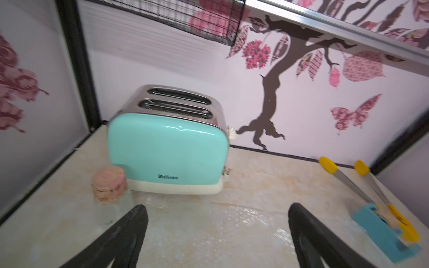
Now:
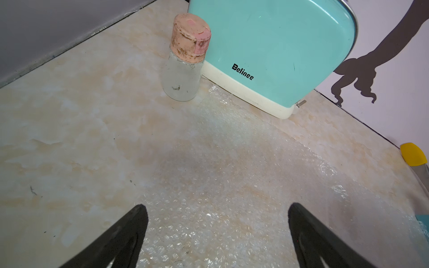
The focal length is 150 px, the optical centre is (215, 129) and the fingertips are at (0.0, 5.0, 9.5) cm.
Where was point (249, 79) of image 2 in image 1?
[175, 179]
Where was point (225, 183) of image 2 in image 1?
out of view
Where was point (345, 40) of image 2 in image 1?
[221, 138]
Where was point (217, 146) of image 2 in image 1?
[162, 256]
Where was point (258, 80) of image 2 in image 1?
[183, 177]
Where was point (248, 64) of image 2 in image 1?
[169, 171]
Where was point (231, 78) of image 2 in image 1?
[161, 184]
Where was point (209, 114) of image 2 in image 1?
[149, 225]
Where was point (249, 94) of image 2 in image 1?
[182, 188]
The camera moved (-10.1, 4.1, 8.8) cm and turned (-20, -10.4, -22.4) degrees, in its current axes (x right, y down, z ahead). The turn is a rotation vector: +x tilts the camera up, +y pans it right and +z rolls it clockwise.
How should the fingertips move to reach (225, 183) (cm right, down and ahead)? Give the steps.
Match in image 1: out of view, so can't triangulate
Depth ≈ 23.1 cm
Right of the camera ≈ 1.5 cm
Down from the camera ≈ 7.8 cm
Offset = (right, down, depth) - fingertips = (1.5, 7.8, 23.1) - (0.0, 5.0, 9.5) = (1.5, 2.8, 13.6) cm
Would the fingertips close on that exact spot? no
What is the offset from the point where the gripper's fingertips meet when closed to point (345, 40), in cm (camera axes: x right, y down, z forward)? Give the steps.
Match in image 1: (221, 138)
Lens distortion: small
With the camera's turn undone = (221, 138) rotated by (20, 10.4, 22.4) degrees = (256, 93)
Parallax in x = 256 - 345 = -89 px
Pixels from centre = 256 - 215 = 41 px
Depth = (focal length · move right - pixels from centre · move ahead) / parallax = (150 · (-10.1) - 41 · 8.8) / (-89) = (-1515 - 360.8) / (-89) = -1875.8 / (-89) = 21.1 cm
Right of the camera ≈ 18.4 cm
Down from the camera ≈ -11.8 cm
Offset = (right, down, depth) - fingertips = (18.4, -11.8, 21.1) - (0.0, 5.0, 9.5) = (18.4, -16.8, 11.6) cm
Would the fingertips close on that exact spot? no
